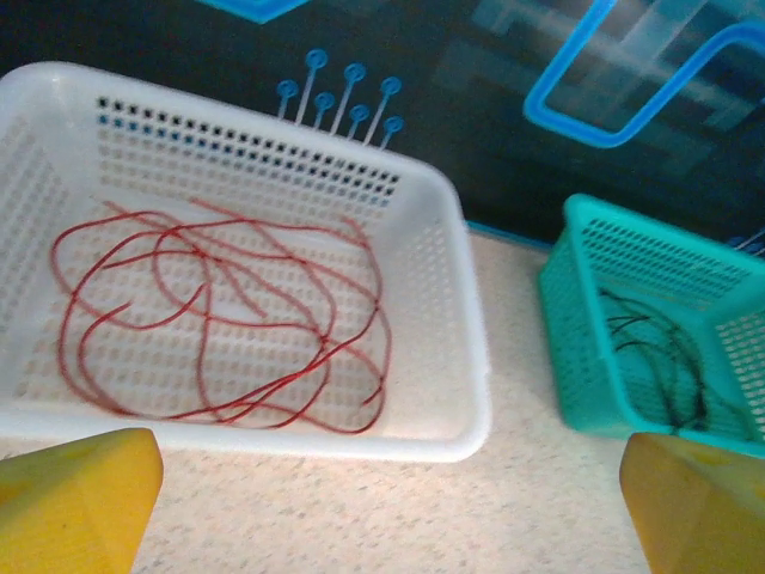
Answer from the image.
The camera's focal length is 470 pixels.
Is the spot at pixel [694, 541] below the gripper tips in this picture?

yes

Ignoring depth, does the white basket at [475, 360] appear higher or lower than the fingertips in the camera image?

higher

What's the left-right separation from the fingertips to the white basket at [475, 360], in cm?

6.1 right

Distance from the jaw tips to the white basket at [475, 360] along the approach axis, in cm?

20.4

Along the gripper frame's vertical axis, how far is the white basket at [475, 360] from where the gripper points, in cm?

12.4 down

